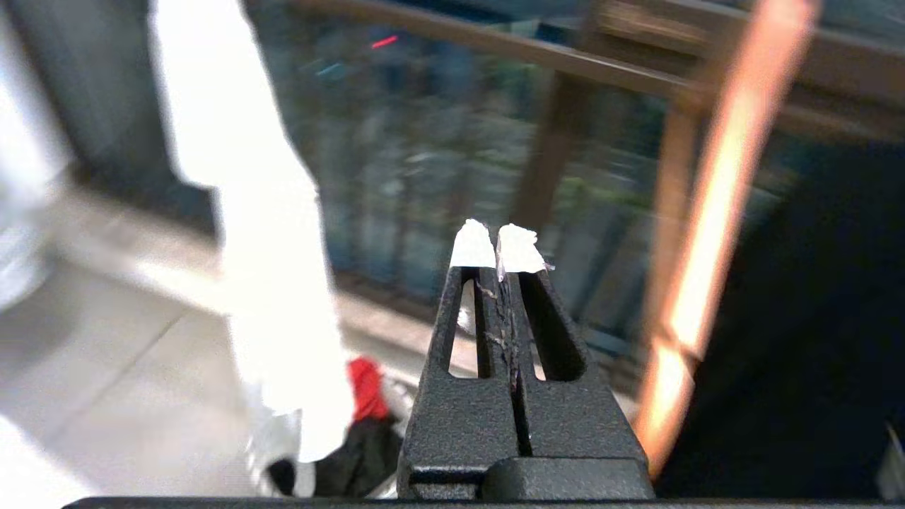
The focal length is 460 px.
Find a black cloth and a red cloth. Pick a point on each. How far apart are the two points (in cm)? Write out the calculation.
Black cloth: at (359, 465), depth ~ 94.3 cm
Red cloth: at (363, 368), depth ~ 109.5 cm
Difference across the image ~ 16.6 cm
Depth difference = 109.5 - 94.3 = 15.2 cm
Total distance = sqrt(difference across the image**2 + depth difference**2) = sqrt(16.6**2 + 15.2**2) = 22.5 cm
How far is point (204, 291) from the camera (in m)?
1.451
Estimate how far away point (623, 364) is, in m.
1.145
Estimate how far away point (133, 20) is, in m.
1.042
